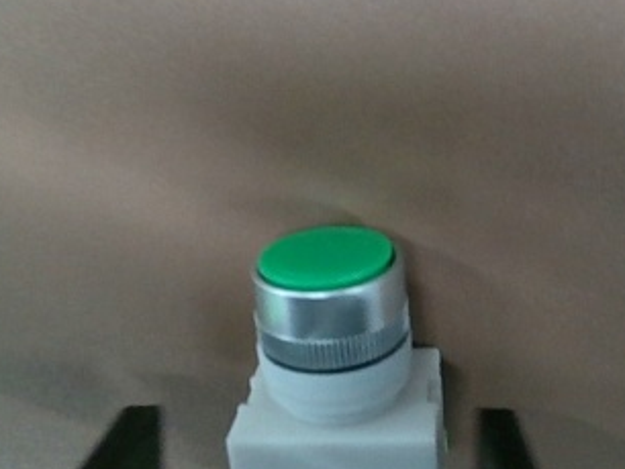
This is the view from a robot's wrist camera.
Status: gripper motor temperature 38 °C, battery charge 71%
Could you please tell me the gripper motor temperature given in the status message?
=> 38 °C
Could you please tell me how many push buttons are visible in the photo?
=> There is one push button.
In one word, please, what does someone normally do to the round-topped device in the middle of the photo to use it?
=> Press
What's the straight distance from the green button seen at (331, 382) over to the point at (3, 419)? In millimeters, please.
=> The distance separating the green button seen at (331, 382) and the point at (3, 419) is roughly 84 millimetres.
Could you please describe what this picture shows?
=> A green push button with a silver metal ring sits on a white base in front of a plain brownish surface, with two dark, blurry gripper tips at the bottom edge.
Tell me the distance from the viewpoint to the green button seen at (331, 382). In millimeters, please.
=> Seen from the camera, the green button seen at (331, 382) lies at a depth of 140 millimetres.
